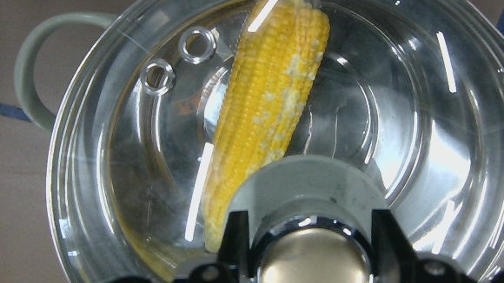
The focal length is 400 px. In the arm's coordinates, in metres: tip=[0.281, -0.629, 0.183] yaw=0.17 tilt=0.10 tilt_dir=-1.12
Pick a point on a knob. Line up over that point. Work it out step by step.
Knob: pixel (308, 271)
Where the gripper would land: (310, 234)
Gap right in the image ≈ -0.003 m
Gap up in the image ≈ 0.001 m
Image right, in the arm's axes = (cos(yaw), sin(yaw)) = (cos(0.17), sin(0.17)) = (0.986, 0.169)
Image up, in the arm's axes = (-sin(yaw), cos(yaw)) = (-0.169, 0.986)
Move = gap right × image right + gap up × image up = -0.003 × (0.986, 0.169) + 0.001 × (-0.169, 0.986) = (-0.003, 0.000) m
Goal = tip + move = (0.281, -0.629) + (-0.003, 0.000) = (0.278, -0.629) m
Length of the move = √((-0.003)² + 0.000²) = 0.003 m
Already lined up (within 0.02 m)? 0.003 < 0.02, so yes
